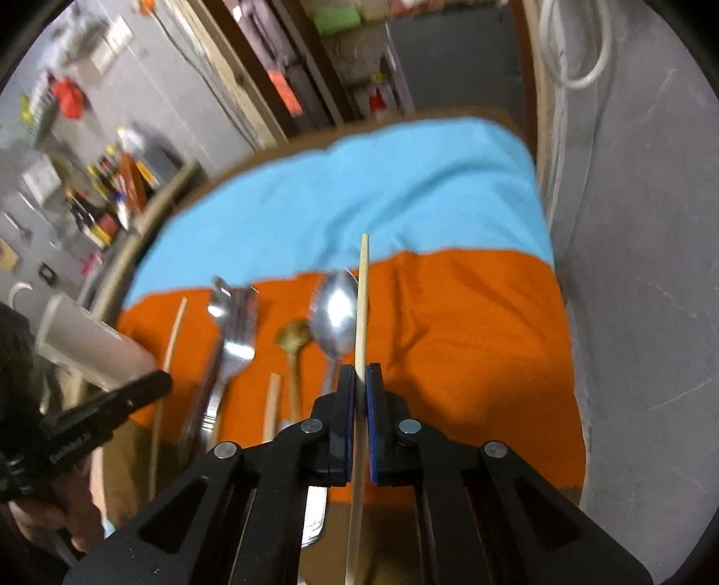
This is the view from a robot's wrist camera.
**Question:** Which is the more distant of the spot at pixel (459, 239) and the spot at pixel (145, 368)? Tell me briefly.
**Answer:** That's the spot at pixel (145, 368).

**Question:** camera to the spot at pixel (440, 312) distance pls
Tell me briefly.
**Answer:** Its depth is about 15.6 centimeters.

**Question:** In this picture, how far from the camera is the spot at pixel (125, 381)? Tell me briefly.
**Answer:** It's about 19.2 centimeters away.

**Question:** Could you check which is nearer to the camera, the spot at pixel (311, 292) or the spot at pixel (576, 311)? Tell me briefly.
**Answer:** The spot at pixel (311, 292) sits closer.

